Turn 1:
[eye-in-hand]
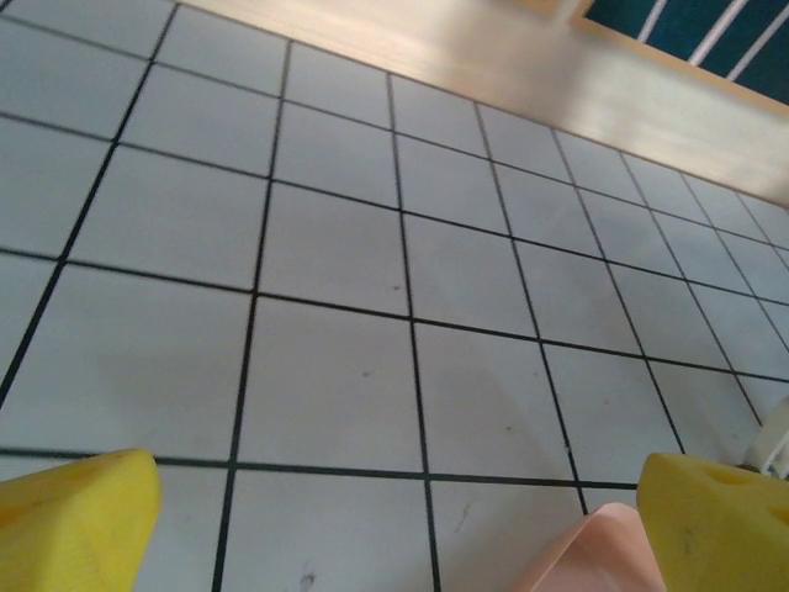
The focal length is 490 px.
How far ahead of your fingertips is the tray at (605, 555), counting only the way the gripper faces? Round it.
around 10 cm

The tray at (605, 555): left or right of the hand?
right

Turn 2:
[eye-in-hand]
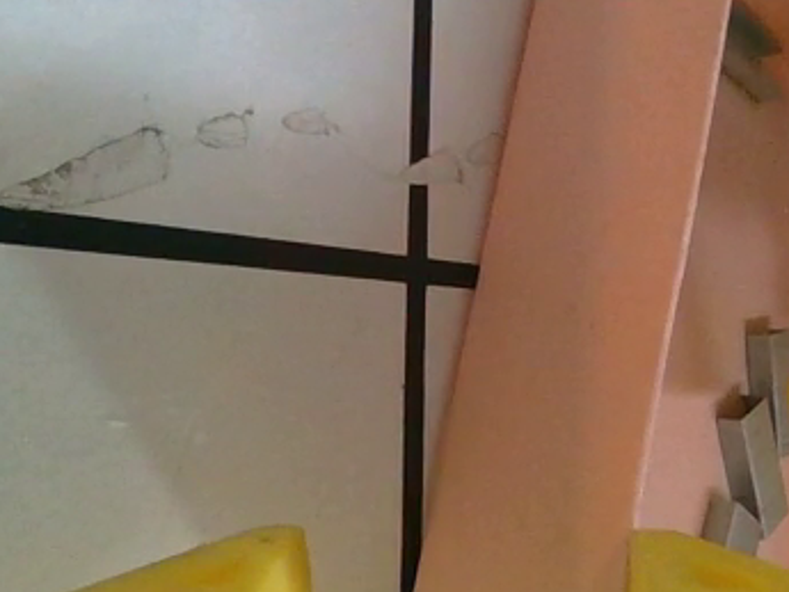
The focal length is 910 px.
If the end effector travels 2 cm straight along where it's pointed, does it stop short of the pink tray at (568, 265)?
yes

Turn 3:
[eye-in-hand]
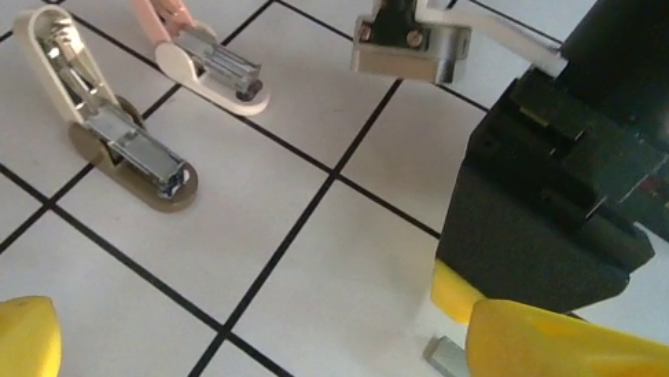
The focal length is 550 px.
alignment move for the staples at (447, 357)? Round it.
right by 8 cm; down by 12 cm

